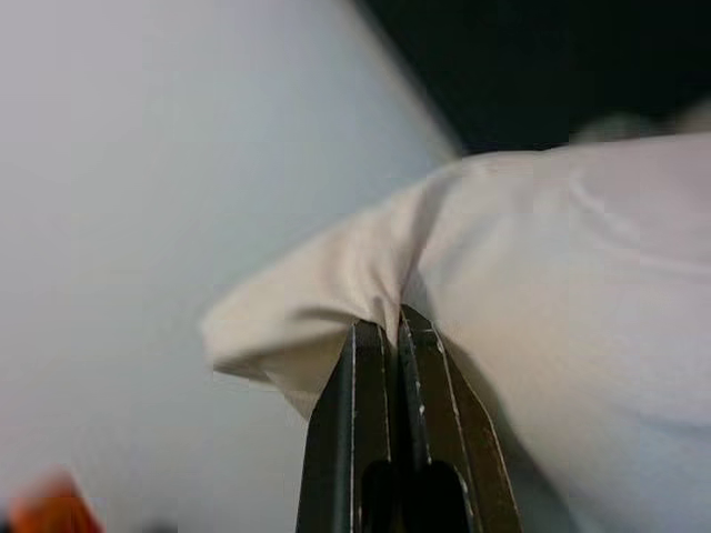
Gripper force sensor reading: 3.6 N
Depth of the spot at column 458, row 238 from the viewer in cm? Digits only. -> 11.9
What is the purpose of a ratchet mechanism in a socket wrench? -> It allows the wrench to turn a fastener in one direction while the handle swings back freely in the other.
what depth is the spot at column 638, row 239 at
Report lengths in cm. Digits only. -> 9.9
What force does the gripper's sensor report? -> The gripper's force sensor reports 3.6 N.
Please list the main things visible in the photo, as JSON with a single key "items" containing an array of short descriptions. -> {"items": ["dark gripper jaws", "pale cloth", "pale smooth surface", "blurry orange object", "very dark area"]}
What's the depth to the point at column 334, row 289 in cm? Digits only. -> 11.4
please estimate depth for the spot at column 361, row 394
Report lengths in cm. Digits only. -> 7.6
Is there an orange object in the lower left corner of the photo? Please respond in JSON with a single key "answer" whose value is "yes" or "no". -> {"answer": "yes"}
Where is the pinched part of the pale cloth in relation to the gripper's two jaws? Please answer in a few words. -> Between the jaw tips
